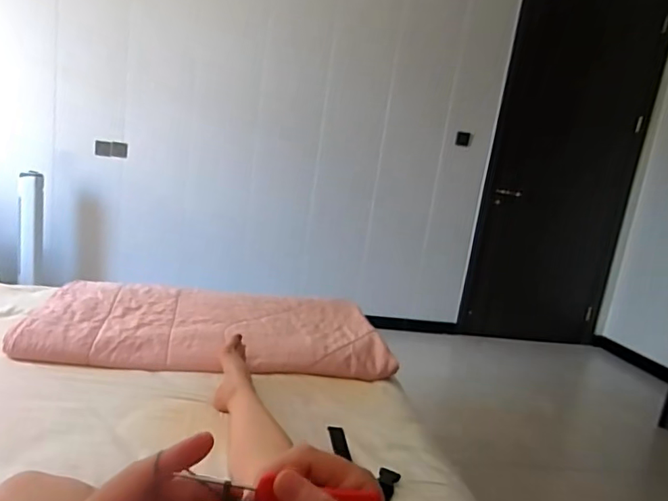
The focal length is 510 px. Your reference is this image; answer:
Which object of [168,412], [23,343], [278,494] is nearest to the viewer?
[278,494]

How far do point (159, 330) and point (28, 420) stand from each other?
1.318ft

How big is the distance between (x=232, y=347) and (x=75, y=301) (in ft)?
1.646

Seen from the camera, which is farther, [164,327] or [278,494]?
[164,327]

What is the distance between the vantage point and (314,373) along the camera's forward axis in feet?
4.060

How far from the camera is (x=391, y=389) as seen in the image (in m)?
1.261

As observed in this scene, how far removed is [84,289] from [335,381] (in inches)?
30.81

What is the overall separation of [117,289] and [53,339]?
1.166 ft

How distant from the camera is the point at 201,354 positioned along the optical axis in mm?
1209

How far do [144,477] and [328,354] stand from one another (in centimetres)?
106.9

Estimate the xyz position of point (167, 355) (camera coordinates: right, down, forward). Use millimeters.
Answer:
(-398, 251, 1181)

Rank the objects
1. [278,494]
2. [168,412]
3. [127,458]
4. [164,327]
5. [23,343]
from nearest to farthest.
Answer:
[278,494] < [127,458] < [168,412] < [23,343] < [164,327]

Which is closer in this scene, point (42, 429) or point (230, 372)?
point (42, 429)

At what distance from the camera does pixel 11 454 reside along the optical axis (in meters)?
0.794

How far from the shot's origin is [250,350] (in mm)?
1250

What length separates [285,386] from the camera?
1.153 m

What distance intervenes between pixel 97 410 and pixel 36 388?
0.156 meters

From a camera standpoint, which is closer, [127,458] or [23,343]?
[127,458]

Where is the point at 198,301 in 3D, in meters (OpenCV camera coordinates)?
(-0.406, 0.155, 1.494)

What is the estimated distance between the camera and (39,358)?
3.565 ft

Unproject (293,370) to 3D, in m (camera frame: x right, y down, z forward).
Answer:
(-0.099, 0.292, 1.226)

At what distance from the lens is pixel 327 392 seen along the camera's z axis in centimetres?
116.7

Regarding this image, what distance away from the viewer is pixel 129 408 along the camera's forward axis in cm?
97.6
